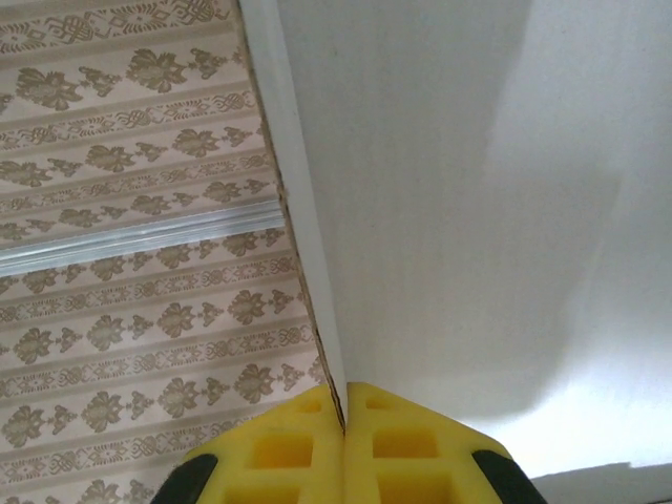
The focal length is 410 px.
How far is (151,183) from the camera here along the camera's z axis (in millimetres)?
709

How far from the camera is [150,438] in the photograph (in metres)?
0.694

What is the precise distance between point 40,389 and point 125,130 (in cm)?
50.2

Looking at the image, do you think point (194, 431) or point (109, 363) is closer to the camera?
point (194, 431)

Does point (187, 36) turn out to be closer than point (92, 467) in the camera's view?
Yes

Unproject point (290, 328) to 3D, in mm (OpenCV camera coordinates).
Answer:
(-90, 142, 761)

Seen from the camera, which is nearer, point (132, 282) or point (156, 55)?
point (156, 55)

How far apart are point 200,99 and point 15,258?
0.560 meters

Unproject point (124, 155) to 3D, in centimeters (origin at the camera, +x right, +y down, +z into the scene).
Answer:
(-33.7, -15.0, 63.9)

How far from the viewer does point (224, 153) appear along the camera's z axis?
67.6 centimetres

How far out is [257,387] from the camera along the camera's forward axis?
2.365 ft

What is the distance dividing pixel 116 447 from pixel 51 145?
500 mm

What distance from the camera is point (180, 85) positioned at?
53.9 centimetres

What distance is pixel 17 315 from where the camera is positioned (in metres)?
0.789

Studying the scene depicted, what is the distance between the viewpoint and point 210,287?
0.798m

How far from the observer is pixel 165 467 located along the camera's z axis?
26.55 inches

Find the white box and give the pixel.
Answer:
(473, 210)

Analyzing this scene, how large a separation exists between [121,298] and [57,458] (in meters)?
0.285
